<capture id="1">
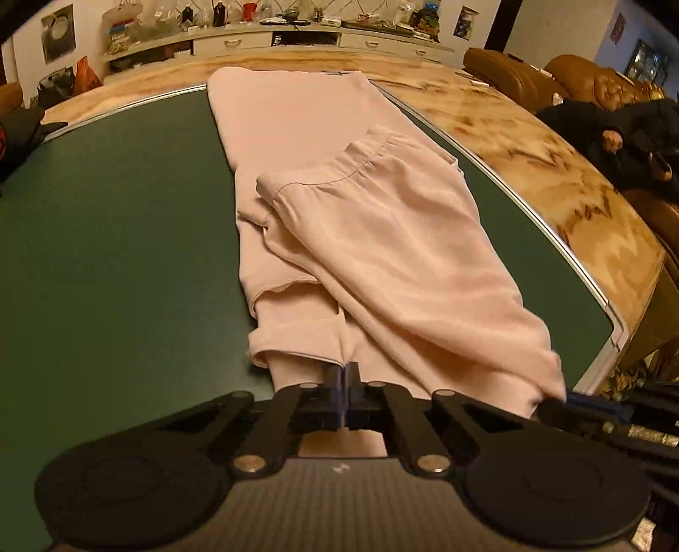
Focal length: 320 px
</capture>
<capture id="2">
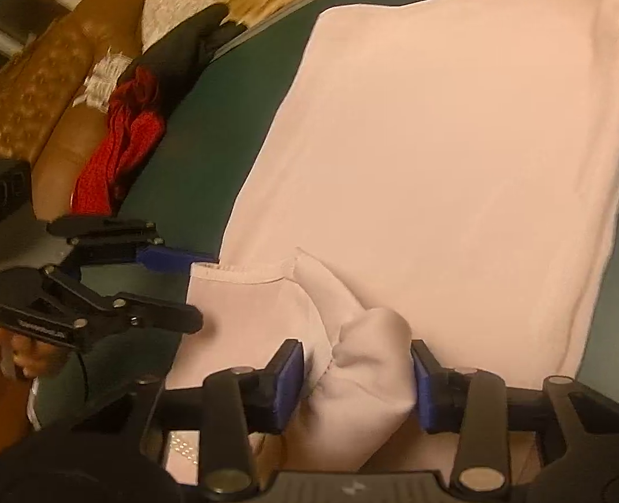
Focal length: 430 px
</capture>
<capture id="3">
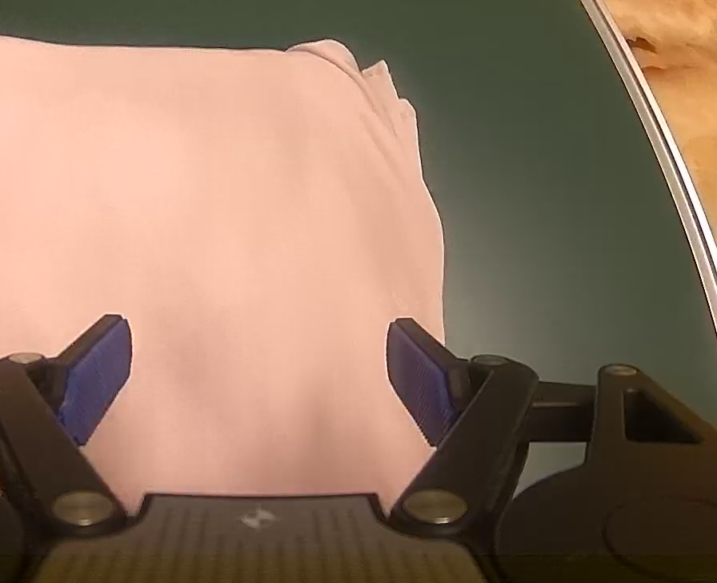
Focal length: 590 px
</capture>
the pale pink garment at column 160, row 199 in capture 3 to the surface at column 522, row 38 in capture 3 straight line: 226 mm
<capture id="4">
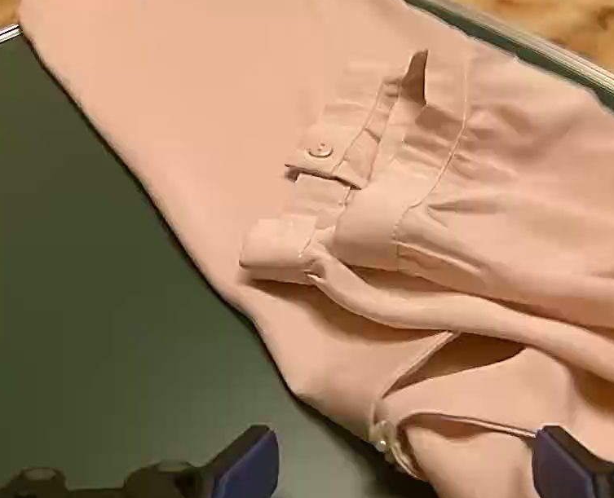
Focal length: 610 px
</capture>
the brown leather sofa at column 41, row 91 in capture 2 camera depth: 1455 mm
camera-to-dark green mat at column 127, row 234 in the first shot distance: 190 mm
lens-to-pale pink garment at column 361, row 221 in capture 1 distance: 198 mm
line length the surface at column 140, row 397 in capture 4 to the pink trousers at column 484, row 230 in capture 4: 136 mm
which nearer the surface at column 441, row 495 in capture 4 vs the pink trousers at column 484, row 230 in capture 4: The surface at column 441, row 495 in capture 4
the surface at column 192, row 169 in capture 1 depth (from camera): 242 mm
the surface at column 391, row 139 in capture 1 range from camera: 244 mm
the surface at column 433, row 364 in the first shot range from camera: 159 mm
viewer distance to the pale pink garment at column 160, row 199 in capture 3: 211 mm
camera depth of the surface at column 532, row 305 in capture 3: 251 mm
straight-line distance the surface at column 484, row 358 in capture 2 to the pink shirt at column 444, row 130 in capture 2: 110 mm
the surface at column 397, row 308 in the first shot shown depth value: 163 mm
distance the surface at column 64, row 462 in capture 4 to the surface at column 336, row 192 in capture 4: 153 mm
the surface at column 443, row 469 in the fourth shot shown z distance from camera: 154 mm
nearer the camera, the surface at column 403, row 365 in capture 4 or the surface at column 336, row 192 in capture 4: The surface at column 403, row 365 in capture 4
